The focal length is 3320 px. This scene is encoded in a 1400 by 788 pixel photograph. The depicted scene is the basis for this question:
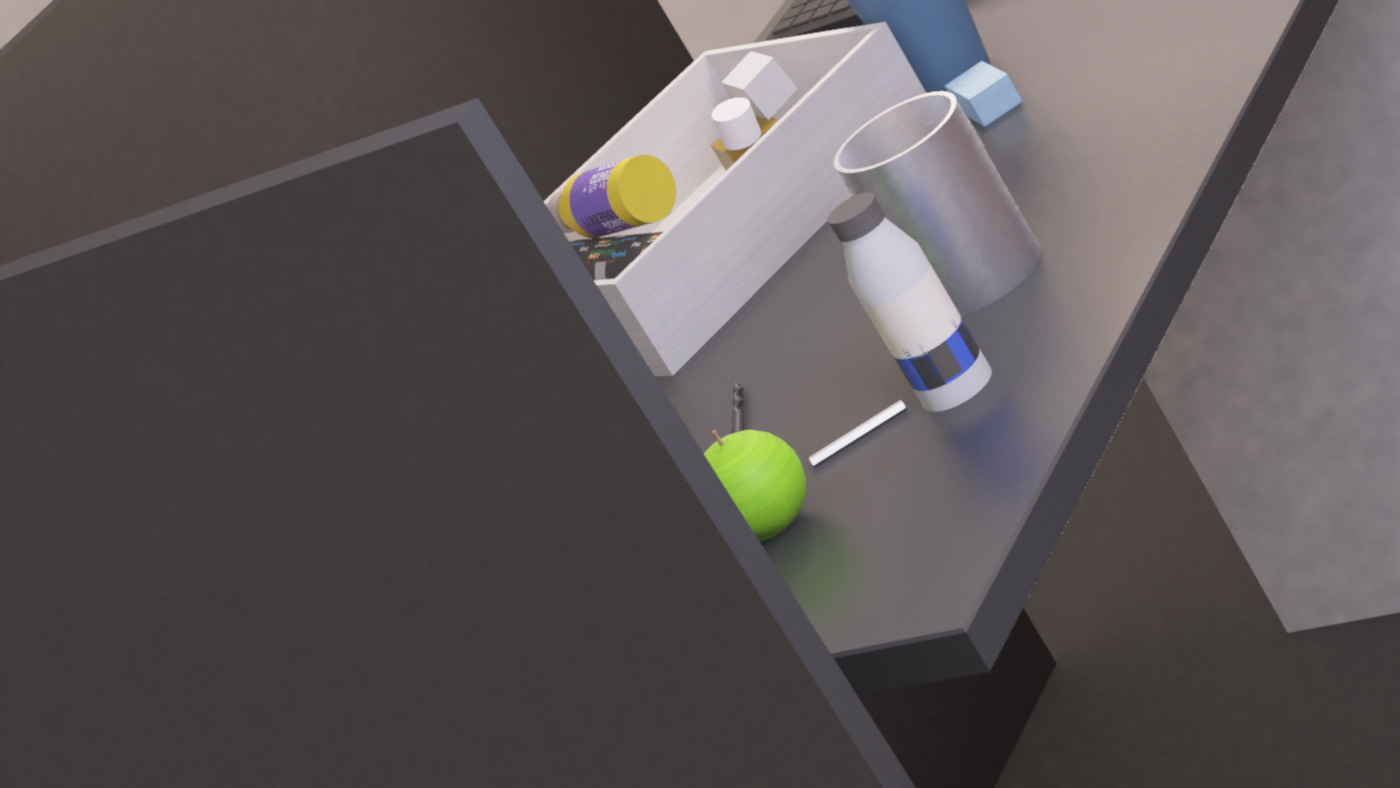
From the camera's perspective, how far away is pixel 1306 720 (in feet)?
9.938

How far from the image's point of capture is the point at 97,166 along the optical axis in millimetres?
2456

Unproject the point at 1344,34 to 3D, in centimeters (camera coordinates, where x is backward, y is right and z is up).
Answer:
(-275.0, 53.5, 29.8)

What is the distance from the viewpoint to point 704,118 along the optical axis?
2.433 metres

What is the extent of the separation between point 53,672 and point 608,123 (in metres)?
1.249

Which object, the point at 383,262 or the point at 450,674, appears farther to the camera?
the point at 450,674

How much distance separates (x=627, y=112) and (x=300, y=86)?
41.6 cm

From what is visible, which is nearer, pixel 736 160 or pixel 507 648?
pixel 507 648

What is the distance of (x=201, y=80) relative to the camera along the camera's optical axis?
2560 mm

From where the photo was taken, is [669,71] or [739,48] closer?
[739,48]

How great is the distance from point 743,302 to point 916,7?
0.252 m

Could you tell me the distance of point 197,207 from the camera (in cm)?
154.3

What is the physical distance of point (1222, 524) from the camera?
340.2 centimetres

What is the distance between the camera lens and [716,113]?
2.309 meters

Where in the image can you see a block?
(984, 93)

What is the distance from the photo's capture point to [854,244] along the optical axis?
1871 millimetres

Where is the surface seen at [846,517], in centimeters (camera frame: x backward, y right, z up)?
(-185.7, 8.2, -6.9)

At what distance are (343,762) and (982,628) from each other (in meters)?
0.342
